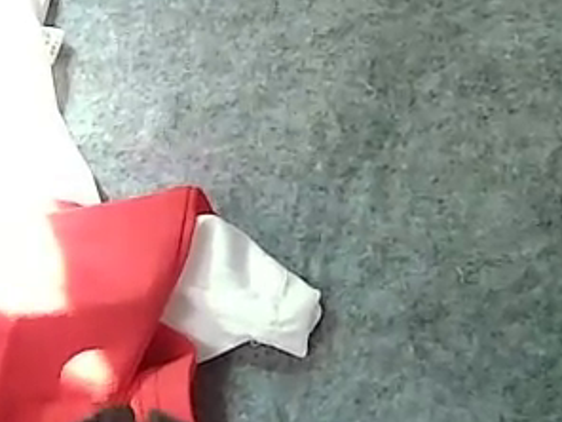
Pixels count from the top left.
<question>What is the depth value of the spot at pixel <61, 153>, in centimeters? Spell it out.</question>
<answer>thirty-one centimetres</answer>
<question>What is the depth value of the spot at pixel <308, 88>, in centimeters? Spell it out.</question>
<answer>thirty-one centimetres</answer>
<question>What is the depth value of the spot at pixel <335, 204>, in centimeters? Spell it out.</question>
<answer>twenty-nine centimetres</answer>
